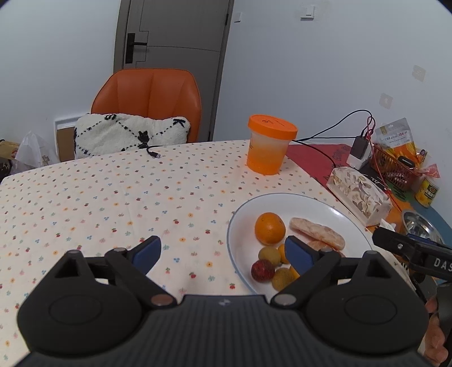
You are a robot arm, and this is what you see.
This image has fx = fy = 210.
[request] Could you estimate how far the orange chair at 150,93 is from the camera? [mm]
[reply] 786 millimetres.
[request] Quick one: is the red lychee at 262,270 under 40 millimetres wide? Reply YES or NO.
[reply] YES.
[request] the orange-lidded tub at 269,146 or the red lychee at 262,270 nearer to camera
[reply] The red lychee.
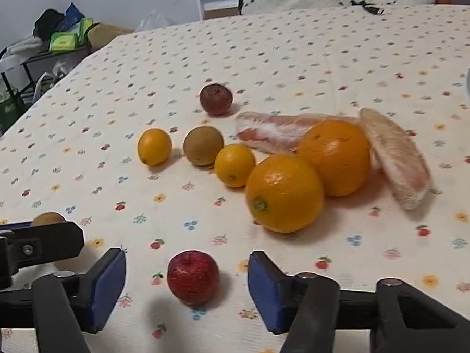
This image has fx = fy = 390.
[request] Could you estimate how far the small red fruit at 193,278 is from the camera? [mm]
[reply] 163 millimetres.
